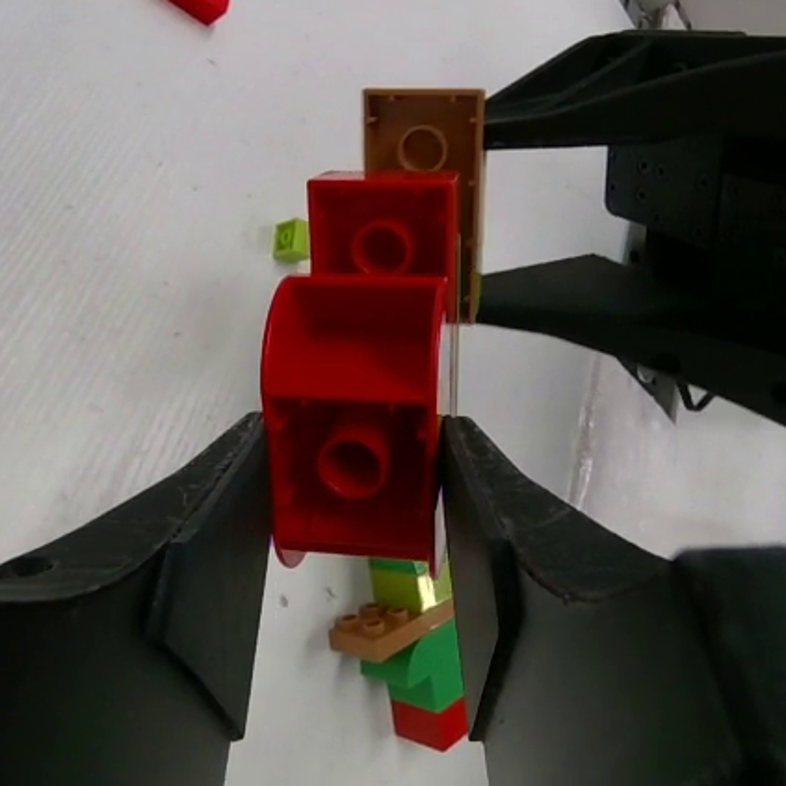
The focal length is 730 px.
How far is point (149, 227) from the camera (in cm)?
29.5
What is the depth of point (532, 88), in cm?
22.3
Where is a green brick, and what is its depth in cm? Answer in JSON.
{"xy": [290, 246], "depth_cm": 33.3}
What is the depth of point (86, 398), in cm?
26.9
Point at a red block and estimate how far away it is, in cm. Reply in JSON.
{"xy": [348, 376], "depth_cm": 13.6}
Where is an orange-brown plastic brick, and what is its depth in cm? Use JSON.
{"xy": [372, 632], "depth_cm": 32.5}
